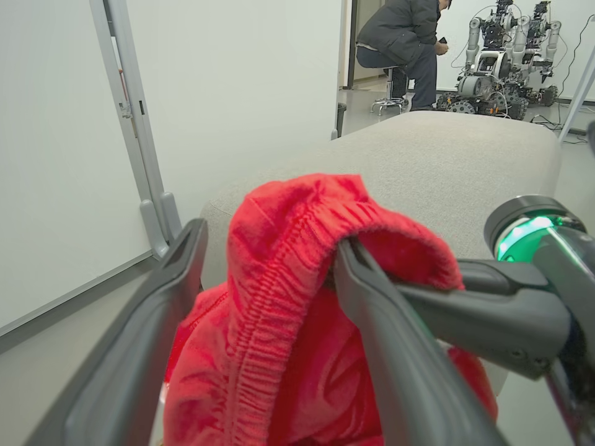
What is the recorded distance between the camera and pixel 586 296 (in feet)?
0.343

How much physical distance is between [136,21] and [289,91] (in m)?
0.621

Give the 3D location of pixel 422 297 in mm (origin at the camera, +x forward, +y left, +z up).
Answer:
(102, -39, -24)

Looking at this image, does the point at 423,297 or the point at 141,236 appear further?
the point at 141,236

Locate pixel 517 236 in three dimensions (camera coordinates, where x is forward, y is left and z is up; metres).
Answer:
(0.153, -0.102, -0.006)

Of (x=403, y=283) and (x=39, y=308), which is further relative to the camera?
(x=39, y=308)

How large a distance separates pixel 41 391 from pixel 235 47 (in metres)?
1.011

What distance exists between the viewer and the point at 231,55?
0.891 m

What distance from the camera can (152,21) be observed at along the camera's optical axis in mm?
675

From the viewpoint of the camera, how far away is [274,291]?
9.2cm

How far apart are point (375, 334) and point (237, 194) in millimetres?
532

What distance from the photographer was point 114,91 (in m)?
0.658

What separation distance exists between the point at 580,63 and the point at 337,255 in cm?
381.7

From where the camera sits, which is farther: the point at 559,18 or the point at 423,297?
the point at 559,18

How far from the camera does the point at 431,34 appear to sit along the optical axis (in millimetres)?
2283

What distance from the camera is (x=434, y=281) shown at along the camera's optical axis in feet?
0.355

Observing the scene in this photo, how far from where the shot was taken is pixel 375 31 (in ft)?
7.651

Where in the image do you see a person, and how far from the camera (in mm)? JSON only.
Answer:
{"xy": [401, 43], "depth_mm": 2335}
